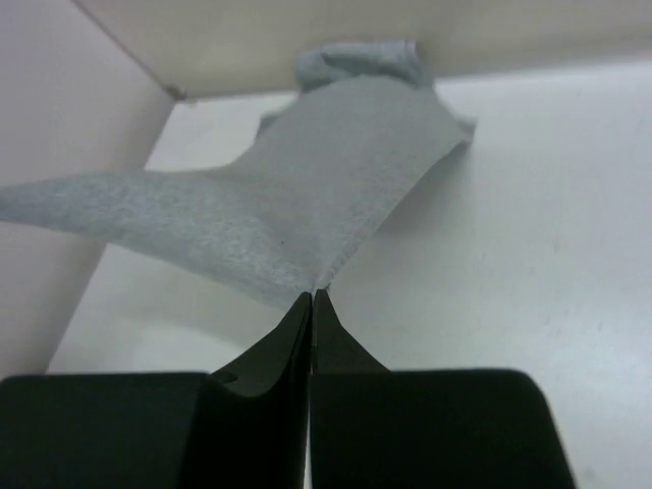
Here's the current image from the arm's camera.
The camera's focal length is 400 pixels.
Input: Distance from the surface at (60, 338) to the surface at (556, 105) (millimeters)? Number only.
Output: 894
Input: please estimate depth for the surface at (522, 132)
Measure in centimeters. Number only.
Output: 49.6
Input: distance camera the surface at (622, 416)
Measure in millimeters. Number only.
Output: 353
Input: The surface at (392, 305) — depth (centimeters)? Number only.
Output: 48.3
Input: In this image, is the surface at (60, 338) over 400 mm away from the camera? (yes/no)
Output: Yes.
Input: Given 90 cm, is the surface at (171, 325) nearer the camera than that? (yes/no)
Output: Yes.
